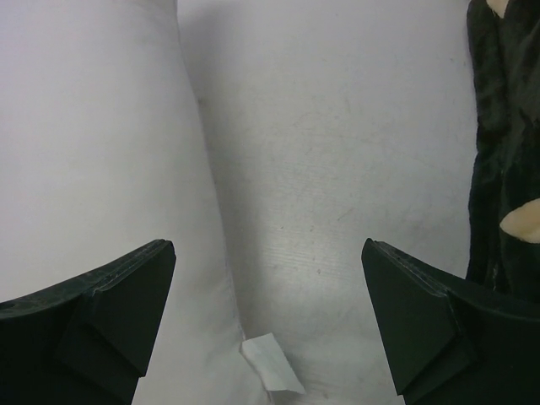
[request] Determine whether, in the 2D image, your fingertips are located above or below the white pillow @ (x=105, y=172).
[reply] below
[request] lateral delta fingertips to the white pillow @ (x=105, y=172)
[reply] left: 13.0 cm
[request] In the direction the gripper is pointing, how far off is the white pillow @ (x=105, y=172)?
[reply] approximately 11.1 cm
